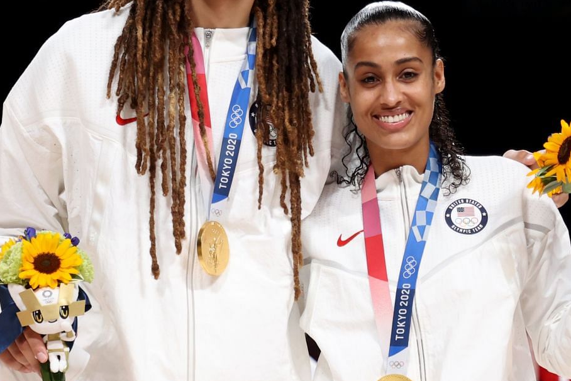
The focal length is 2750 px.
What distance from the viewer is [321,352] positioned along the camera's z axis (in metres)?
5.65

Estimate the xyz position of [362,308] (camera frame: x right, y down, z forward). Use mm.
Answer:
(158, 241, 5627)

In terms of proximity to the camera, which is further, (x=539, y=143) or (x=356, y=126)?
(x=539, y=143)

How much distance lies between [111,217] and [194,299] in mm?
265

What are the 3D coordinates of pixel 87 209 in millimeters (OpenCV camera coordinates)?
(-405, 39, 5619)

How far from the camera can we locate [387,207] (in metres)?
5.89

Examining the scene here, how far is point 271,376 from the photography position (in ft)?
18.0

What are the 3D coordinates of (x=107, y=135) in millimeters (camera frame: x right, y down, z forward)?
(-364, -112, 5627)

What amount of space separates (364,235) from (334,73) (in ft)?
1.80

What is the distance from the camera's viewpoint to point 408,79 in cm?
587

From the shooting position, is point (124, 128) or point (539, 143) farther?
point (539, 143)

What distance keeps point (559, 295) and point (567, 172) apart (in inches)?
14.4

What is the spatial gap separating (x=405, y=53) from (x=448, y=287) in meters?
0.53

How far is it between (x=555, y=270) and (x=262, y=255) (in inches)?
27.4

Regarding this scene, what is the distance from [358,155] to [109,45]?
0.66 meters

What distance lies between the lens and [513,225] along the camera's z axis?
5911mm

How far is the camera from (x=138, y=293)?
17.9 ft

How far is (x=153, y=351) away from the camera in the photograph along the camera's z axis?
5.38 m

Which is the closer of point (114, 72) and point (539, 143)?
point (114, 72)

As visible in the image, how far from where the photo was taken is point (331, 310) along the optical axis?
223 inches

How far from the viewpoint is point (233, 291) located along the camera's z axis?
5469mm
